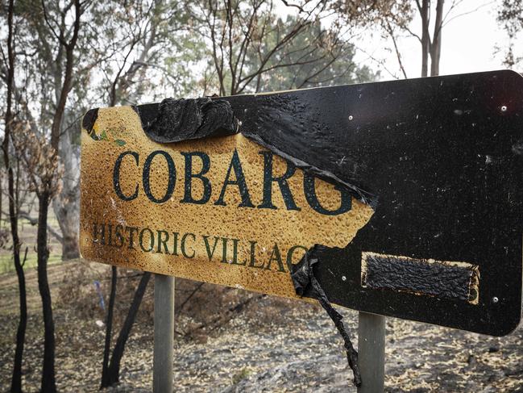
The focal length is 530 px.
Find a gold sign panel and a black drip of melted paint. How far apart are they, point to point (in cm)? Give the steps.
Gold sign panel: at (203, 206), depth ≈ 191.5 cm
Black drip of melted paint: at (318, 293), depth ≈ 165.3 cm
Offset across the image ≈ 47.3 cm
Depth offset = 191.5 - 165.3 = 26.2 cm
Straight-line distance = √(offset across the image² + depth offset²) = √(47.3² + 26.2²) = 54.1 cm
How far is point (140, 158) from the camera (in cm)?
207.8
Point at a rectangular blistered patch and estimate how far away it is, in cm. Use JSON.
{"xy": [421, 276], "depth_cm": 150.9}
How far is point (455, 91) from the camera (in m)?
1.475
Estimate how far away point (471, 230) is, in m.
1.449
